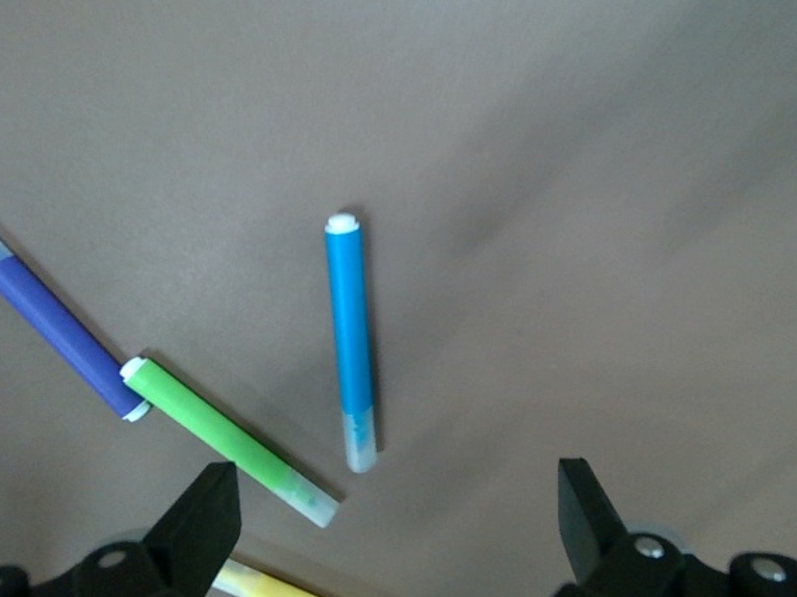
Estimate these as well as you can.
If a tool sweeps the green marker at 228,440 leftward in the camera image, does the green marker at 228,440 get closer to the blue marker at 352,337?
No.

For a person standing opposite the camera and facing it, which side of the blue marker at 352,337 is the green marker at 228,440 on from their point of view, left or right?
Right.

